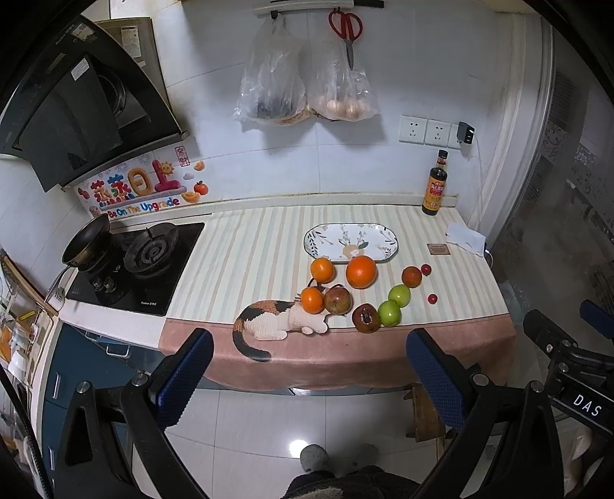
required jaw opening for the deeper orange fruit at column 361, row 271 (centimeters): 7.7
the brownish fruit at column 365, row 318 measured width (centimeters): 5.7
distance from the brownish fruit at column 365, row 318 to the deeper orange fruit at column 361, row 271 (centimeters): 12.6
